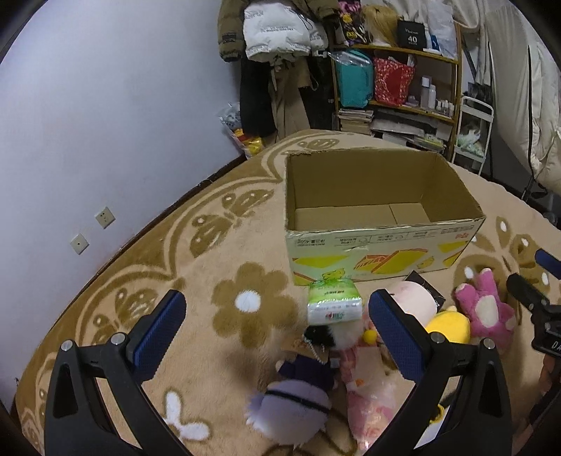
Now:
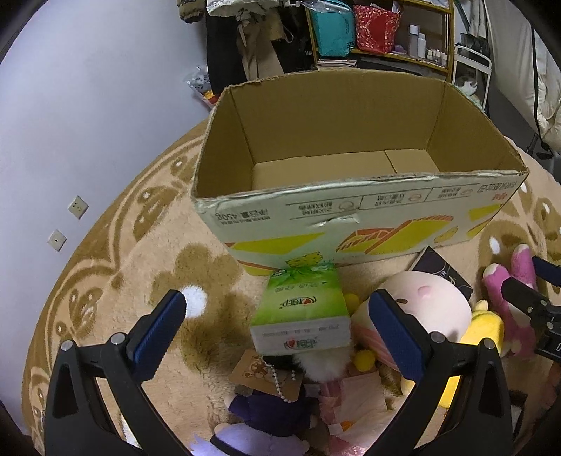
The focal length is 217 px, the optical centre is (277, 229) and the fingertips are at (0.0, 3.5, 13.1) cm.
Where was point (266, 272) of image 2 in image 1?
[307, 282]
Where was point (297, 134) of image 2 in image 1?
[330, 190]
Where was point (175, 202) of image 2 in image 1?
[232, 230]
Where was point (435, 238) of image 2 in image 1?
[417, 265]
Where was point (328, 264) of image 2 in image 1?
[347, 279]
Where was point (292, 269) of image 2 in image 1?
[324, 280]
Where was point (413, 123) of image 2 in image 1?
[410, 184]
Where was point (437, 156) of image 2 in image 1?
[427, 207]
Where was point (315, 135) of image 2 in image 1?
[341, 192]
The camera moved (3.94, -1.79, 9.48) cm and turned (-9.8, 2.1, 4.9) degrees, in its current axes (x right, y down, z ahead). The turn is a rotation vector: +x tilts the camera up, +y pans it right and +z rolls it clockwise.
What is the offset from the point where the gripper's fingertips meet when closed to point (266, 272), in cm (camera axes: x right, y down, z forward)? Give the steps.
Match in image 1: (307, 282)
Lens distortion: small
Corrected for the turn = (307, 282) rotated by (9.8, -2.1, -4.9) degrees = (301, 241)
Disparity in x = 301 − 266 = 35 px
Pixels from centre = 301 − 277 = 24 px
Depth = (focal length × move right − pixels from centre × move ahead) ÷ disparity = (217 × 3.94 − 24 × 9.48) ÷ 35 = (854.98 − 227.52) ÷ 35 = 627.46 ÷ 35 = 17.9 cm
Right of the camera = (x − centre x) × depth ÷ focal length = (266 − 277) × 17.9 ÷ 217 = -0.9 cm
Down from the camera = (y − centre y) × depth ÷ focal length = (272 − 229) × 17.9 ÷ 217 = 3.5 cm
Offset = (right, down, depth) − fingertips = (-0.9, 3.5, 17.9) − (0.0, 3.5, 13.1) = (-0.9, 0.0, 4.8) cm
Would the fingertips close on that exact spot? no
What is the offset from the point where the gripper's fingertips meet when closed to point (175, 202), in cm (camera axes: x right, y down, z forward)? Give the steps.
Match in image 1: (232, 230)
Lens distortion: too large to triangulate
Depth by eye ≈ 25.2 cm
Right of the camera ≈ -12.9 cm
Down from the camera ≈ -3.3 cm
Offset = (right, down, depth) − fingertips = (-12.9, -3.3, 25.2) − (0.0, 3.5, 13.1) = (-12.9, -6.8, 12.1) cm
Would the fingertips close on that exact spot? no
